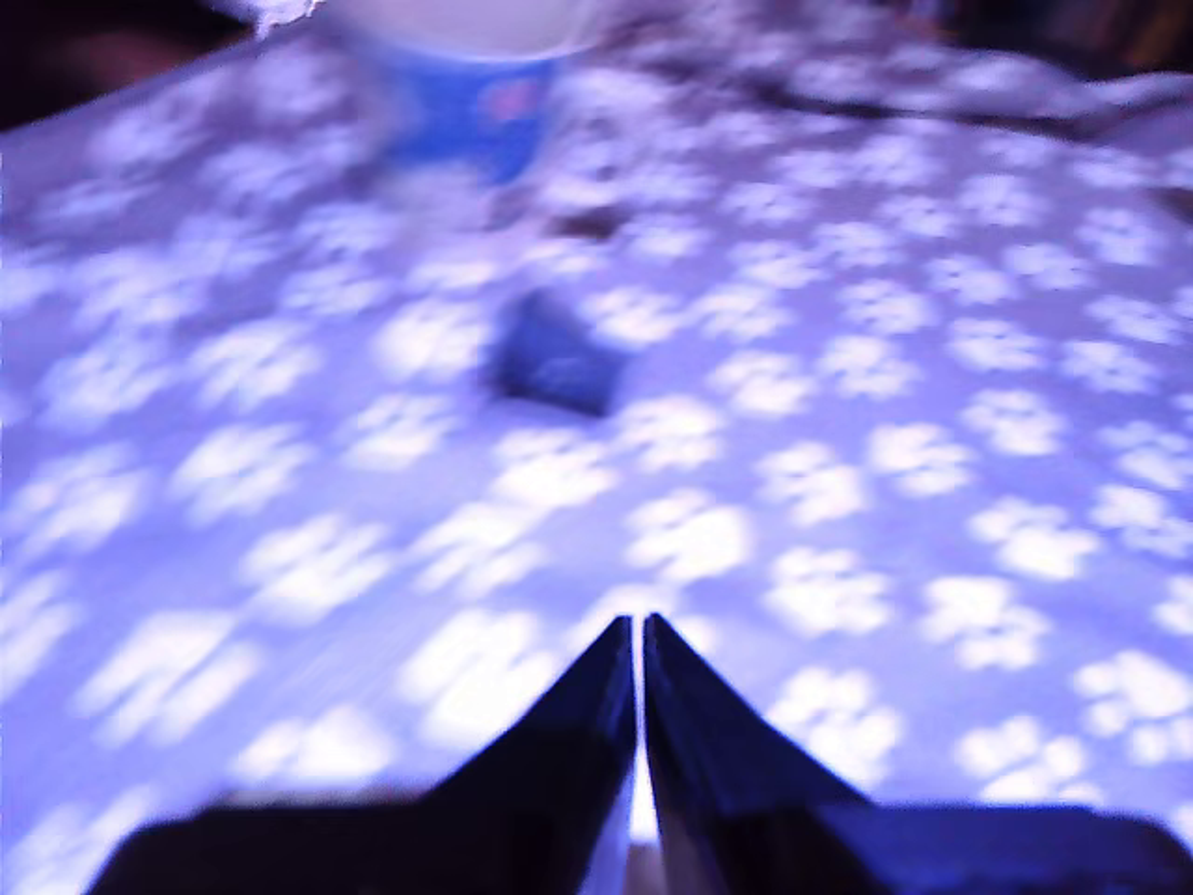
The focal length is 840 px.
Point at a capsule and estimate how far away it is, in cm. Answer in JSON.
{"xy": [556, 357], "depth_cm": 25.8}
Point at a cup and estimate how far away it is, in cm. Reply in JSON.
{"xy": [468, 75], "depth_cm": 26.1}
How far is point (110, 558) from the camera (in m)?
0.218
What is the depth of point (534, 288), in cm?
31.3
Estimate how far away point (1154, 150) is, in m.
0.402
